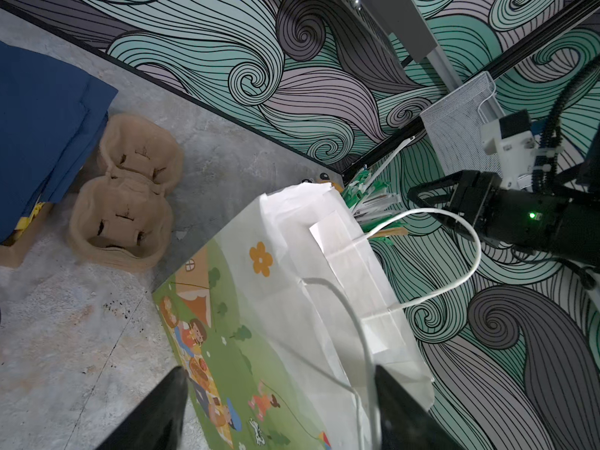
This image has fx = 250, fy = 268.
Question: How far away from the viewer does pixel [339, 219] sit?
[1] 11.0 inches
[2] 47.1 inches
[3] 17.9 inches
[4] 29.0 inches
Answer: [1] 11.0 inches

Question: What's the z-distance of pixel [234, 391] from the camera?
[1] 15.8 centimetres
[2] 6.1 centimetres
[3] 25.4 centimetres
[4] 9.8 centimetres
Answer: [3] 25.4 centimetres

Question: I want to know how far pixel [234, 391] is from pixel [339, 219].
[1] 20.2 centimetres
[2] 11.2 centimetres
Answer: [1] 20.2 centimetres

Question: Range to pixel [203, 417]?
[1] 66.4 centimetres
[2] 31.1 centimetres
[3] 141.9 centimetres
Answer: [2] 31.1 centimetres

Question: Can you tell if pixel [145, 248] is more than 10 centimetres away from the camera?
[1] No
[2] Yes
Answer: [2] Yes

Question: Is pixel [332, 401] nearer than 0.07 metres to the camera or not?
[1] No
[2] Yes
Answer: [1] No

